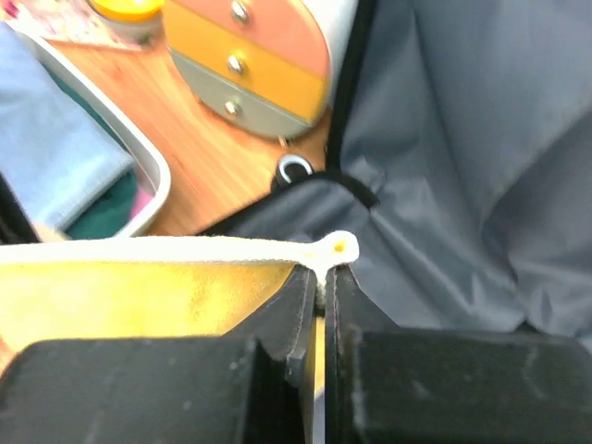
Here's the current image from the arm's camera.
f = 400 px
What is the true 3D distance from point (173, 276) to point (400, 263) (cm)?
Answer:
About 36.8 cm.
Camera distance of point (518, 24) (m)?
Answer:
About 0.327 m.
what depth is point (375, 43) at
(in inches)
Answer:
About 17.1 in.
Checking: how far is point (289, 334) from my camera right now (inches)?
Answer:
About 3.1 in.
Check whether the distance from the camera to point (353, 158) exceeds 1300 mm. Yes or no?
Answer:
No.
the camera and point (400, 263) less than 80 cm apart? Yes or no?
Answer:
Yes.
